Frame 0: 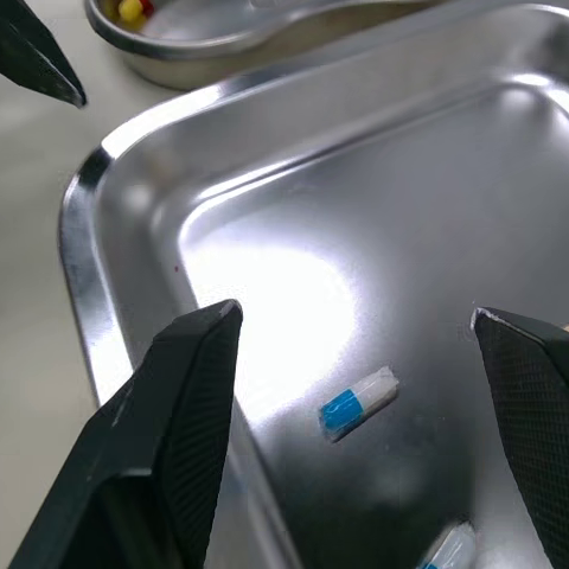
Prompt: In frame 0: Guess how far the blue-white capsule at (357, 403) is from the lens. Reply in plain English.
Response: 132 millimetres.

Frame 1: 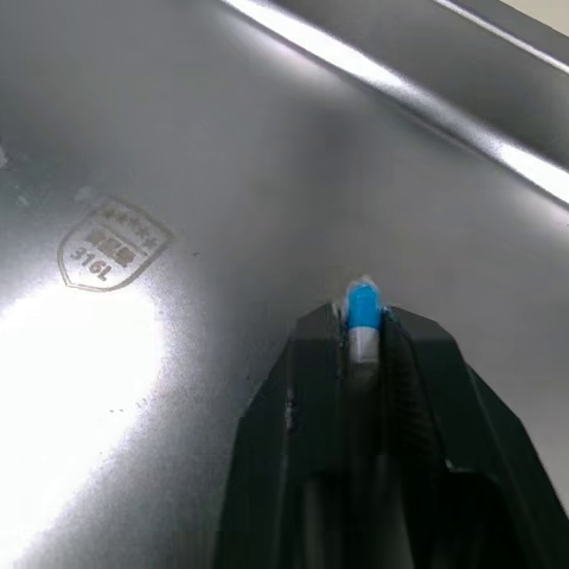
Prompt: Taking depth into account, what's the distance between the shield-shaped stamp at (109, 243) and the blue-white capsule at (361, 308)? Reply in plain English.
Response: Best guess: 61 millimetres.

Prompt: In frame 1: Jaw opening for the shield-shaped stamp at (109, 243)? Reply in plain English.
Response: Maybe 24 millimetres.

